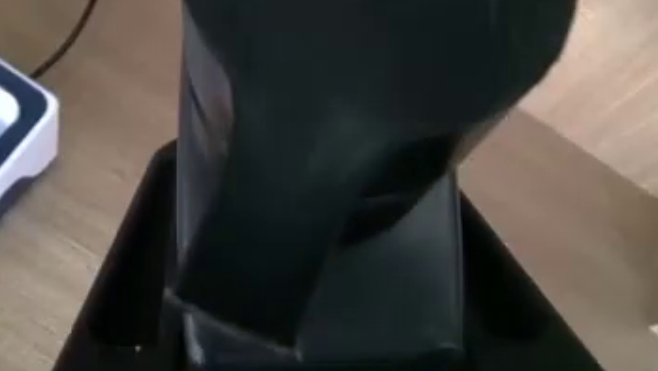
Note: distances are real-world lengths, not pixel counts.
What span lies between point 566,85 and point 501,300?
53.8 cm

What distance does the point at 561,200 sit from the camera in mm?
592

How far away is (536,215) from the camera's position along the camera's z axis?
57.0cm

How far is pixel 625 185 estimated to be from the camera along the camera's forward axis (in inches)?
25.23

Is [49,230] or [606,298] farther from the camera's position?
[606,298]

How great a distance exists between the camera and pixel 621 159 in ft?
2.065

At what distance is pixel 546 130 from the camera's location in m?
0.623

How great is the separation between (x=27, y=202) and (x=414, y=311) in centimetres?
35.1

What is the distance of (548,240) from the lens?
56.4 centimetres

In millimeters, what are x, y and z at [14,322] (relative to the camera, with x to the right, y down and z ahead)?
(-184, 81, 336)

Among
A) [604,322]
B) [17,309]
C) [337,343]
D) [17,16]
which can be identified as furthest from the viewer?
[604,322]

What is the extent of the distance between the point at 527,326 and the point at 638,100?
0.550 meters

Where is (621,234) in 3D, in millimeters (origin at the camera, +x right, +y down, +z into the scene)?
(263, 45, 607)

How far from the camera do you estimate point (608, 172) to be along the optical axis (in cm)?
63.8

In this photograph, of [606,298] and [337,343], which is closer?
[337,343]

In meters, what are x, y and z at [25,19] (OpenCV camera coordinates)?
(-0.220, -0.121, 0.419)

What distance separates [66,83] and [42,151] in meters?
0.086

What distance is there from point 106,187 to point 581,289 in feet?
1.326

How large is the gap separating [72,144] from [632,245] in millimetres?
502

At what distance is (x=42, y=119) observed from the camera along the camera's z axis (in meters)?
0.325

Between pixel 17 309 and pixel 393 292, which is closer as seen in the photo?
pixel 393 292

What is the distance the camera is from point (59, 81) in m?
0.410

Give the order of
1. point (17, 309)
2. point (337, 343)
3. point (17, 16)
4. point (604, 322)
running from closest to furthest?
point (337, 343)
point (17, 309)
point (17, 16)
point (604, 322)
